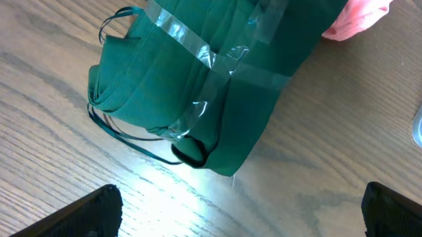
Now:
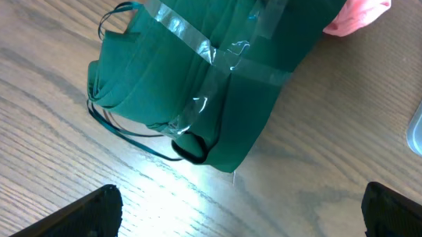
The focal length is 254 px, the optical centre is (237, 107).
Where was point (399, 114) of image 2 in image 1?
[398, 118]
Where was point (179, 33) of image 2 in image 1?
[178, 38]
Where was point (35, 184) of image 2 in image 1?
[35, 187]
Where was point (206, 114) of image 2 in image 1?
[205, 118]
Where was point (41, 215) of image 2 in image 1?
[41, 218]
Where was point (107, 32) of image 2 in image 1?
[107, 37]
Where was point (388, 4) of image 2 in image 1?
[386, 9]
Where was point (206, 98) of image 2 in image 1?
[206, 102]
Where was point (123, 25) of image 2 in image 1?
[124, 29]
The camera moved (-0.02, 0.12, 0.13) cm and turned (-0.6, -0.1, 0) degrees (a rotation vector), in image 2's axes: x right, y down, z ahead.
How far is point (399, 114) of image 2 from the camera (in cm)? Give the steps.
In image 1: (398, 118)
Lens distortion: small
Without the rotation = (398, 118) rotated by (0.6, 0.1, 0) degrees = (399, 115)
Shift in y = 115 − 114 = 1 px, too small to triangulate
Depth ≈ 23.8 cm
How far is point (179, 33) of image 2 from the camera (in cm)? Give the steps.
In image 1: (178, 38)
Lens distortion: small
Without the rotation = (178, 38) rotated by (0.6, 0.1, 0) degrees = (178, 35)
Shift in y = 35 − 33 = 2 px, too small to triangulate
Depth ≈ 17.0 cm
